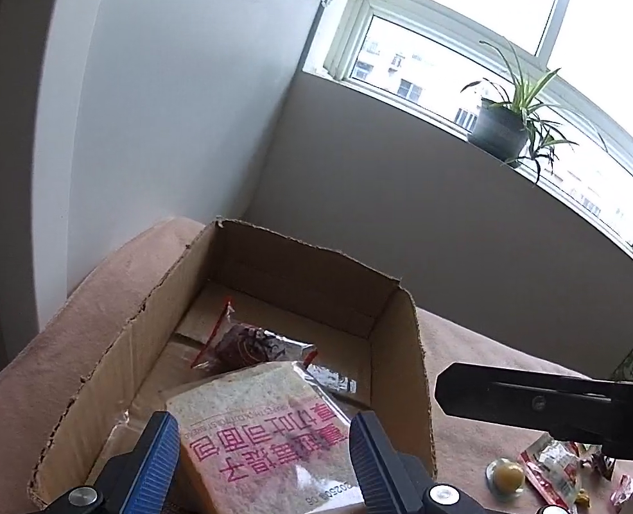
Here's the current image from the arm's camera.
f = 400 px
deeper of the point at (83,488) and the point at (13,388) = The point at (13,388)
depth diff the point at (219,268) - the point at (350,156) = -45.0 cm
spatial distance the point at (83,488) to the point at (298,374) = 15.1 cm
